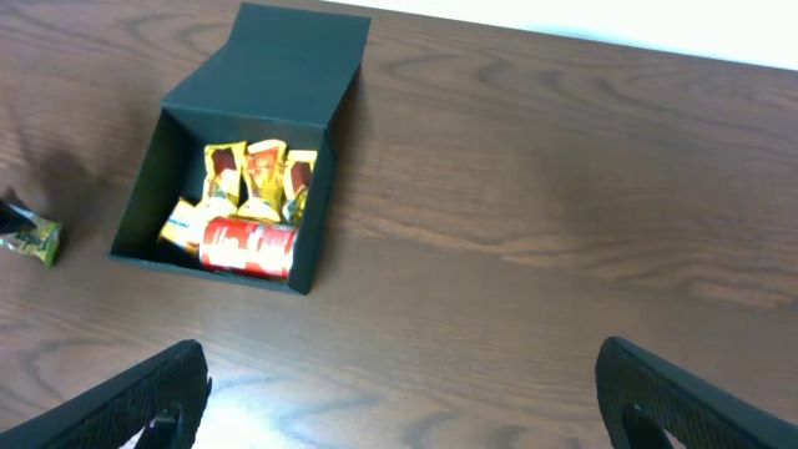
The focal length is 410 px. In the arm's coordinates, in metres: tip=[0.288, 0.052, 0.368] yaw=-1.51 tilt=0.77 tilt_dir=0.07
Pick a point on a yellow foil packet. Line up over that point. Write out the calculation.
Yellow foil packet: at (264, 156)
Where the gripper would land: (399, 367)
Offset right in the image ≈ -0.164 m
Offset up in the image ≈ 0.239 m
Image right, in the arm's axes = (cos(yaw), sin(yaw)) = (cos(-1.51), sin(-1.51)) = (0.061, -0.998)
Image up, in the arm's axes = (-sin(yaw), cos(yaw)) = (0.998, 0.061)
Move = offset right * image right + offset up * image up = -0.164 * (0.061, -0.998) + 0.239 * (0.998, 0.061) = (0.229, 0.178) m
Goal = tip + move = (0.288, 0.052) + (0.229, 0.178) = (0.517, 0.230) m
Length of the move = sqrt(0.229^2 + 0.178^2) = 0.290 m
Lined up already (within 0.02 m)? 0.290 >= 0.02, so no
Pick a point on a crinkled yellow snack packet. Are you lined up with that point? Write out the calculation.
Crinkled yellow snack packet: at (217, 205)
Where the gripper would land: (399, 367)
Offset right in the image ≈ -0.214 m
Offset up in the image ≈ 0.177 m
Image right, in the arm's axes = (cos(yaw), sin(yaw)) = (cos(-1.51), sin(-1.51)) = (0.061, -0.998)
Image up, in the arm's axes = (-sin(yaw), cos(yaw)) = (0.998, 0.061)
Move = offset right * image right + offset up * image up = -0.214 * (0.061, -0.998) + 0.177 * (0.998, 0.061) = (0.164, 0.224) m
Goal = tip + move = (0.288, 0.052) + (0.164, 0.224) = (0.452, 0.276) m
Length of the move = sqrt(0.164^2 + 0.224^2) = 0.278 m
Lined up (within 0.02 m)? 0.278 >= 0.02, so no
